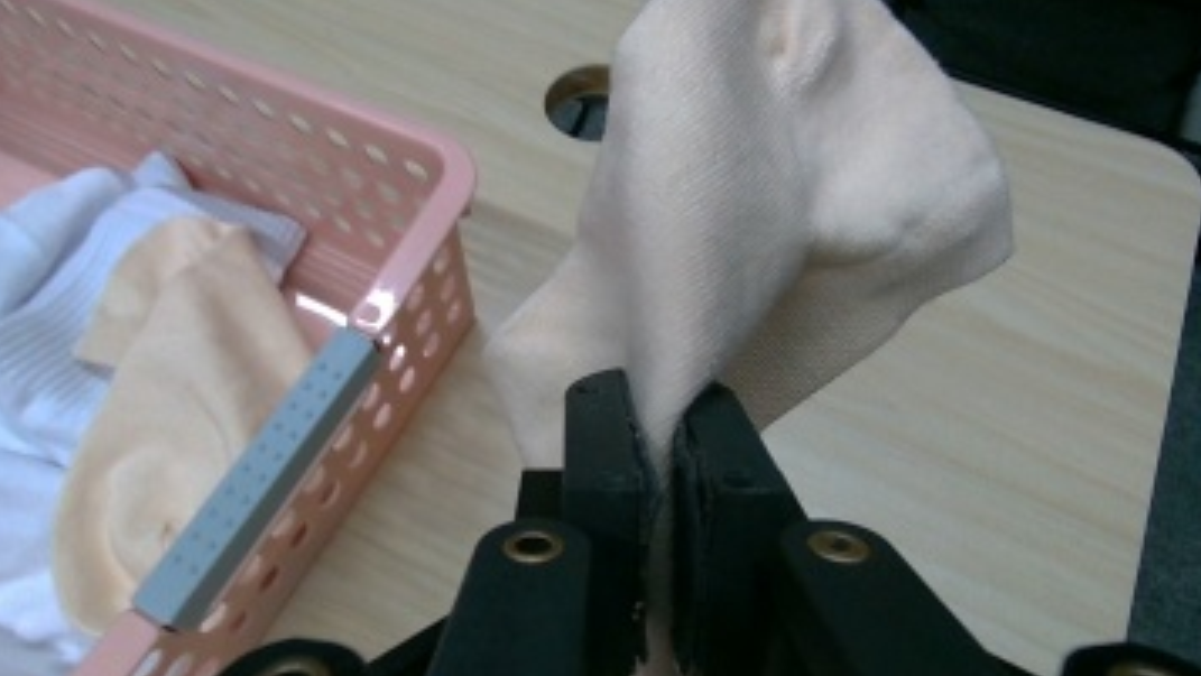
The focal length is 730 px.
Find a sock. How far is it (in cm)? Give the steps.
Pixel: (193, 331)
Opposite edges: (55, 527), (255, 257)
Apparent span = √((255 - 55)² + (527 - 257)²) = 336 px
True span ≈ 10.6 cm
Depth = focal length · true span / apparent span = 730 · 10.6 / 336 = 23.0 cm
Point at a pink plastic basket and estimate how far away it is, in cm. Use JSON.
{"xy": [25, 89], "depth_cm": 32.0}
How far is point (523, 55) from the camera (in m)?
0.347
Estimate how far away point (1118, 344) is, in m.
0.271
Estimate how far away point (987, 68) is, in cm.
118.7
